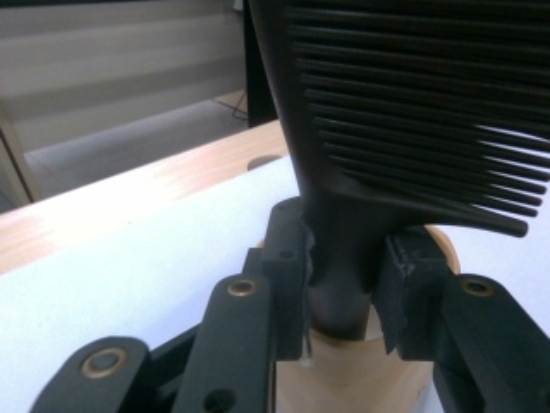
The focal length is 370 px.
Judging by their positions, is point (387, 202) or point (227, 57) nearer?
point (387, 202)

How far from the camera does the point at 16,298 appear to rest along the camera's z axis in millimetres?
215

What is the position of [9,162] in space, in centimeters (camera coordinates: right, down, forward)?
(-81.4, -13.5, 120.6)

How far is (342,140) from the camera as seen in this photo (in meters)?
0.076

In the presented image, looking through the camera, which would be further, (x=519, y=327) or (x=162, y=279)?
(x=162, y=279)

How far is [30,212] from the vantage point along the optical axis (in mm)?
313

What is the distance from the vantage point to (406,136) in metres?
0.071

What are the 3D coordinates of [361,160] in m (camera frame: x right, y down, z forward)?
(0.018, -0.010, 0.077)

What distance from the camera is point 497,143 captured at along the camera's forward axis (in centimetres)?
6.7

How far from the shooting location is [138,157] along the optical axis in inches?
63.45

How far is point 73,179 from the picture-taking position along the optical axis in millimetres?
1467

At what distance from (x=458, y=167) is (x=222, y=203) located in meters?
0.230

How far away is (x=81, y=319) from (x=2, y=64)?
1.178 m

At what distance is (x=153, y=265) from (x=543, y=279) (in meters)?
0.246

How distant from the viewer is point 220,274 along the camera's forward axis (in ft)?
0.752

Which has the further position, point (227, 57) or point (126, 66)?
point (227, 57)

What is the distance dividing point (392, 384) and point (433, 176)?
59 mm

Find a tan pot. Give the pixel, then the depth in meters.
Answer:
[351,376], 0.092 meters
